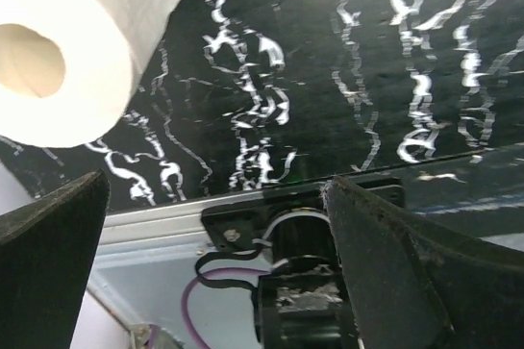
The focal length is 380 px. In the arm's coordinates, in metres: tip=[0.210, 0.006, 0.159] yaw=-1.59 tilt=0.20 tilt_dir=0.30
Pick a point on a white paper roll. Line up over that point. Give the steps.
White paper roll: at (46, 7)
Spot straight below the gripper: (232, 29)
Error right in the picture ≈ -0.073 m
Error up in the picture ≈ 0.053 m
Picture right, in the arm's axes = (cos(yaw), sin(yaw)) = (cos(-1.59), sin(-1.59)) = (-0.019, -1.000)
Picture up, in the arm's axes = (-sin(yaw), cos(yaw)) = (1.000, -0.019)
Move = error right × picture right + error up × picture up = -0.073 × (-0.019, -1.000) + 0.053 × (1.000, -0.019) = (0.054, 0.072) m
Goal = tip + move = (0.210, 0.006) + (0.054, 0.072) = (0.264, 0.078) m
Distance to move = √(0.054² + 0.072²) = 0.090 m
Lined up before the move (within 0.02 m)? 0.090 ≥ 0.02, so no
